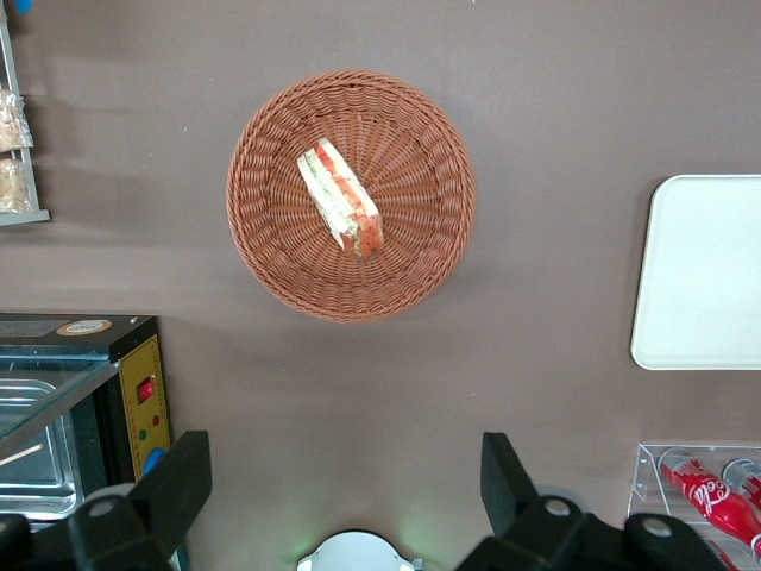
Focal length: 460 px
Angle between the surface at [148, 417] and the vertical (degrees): 2
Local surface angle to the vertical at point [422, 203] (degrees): 90
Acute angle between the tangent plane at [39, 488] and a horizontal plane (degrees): 3
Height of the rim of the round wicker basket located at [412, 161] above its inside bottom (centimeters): 5
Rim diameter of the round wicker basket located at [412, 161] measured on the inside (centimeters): 27
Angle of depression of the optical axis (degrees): 76
